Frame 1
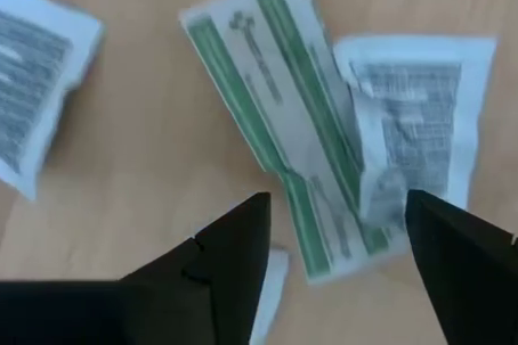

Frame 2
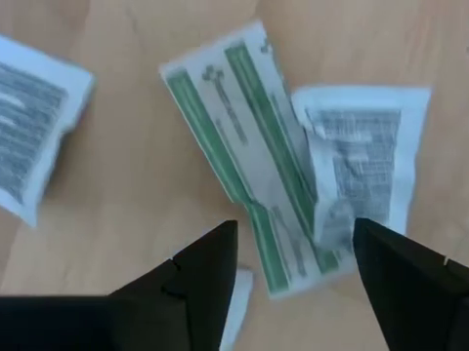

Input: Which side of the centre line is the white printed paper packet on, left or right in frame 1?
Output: left
